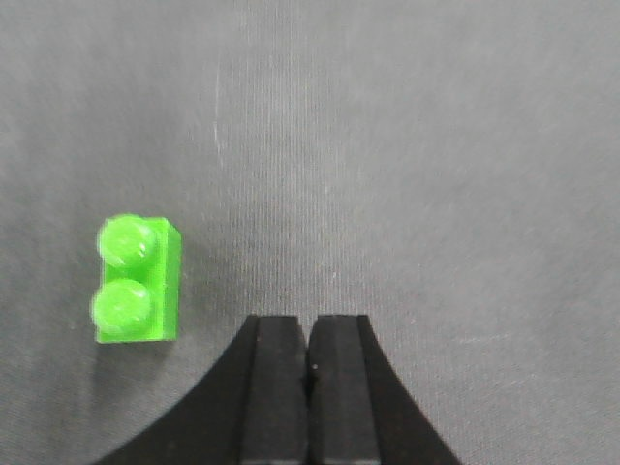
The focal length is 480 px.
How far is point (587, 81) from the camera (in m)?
0.323
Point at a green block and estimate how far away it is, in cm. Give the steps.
Position in the image: (134, 307)
Opposite edges: (133, 341), (139, 217)
Size in the image = √((139 − 133)² + (341 − 217)²) = 124 px
Real size ≈ 6.1 cm
Depth = focal length × real size ÷ size in the image = 480 × 6.1 ÷ 124 = 23.6 cm
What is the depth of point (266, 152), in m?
0.298
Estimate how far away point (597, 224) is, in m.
0.295
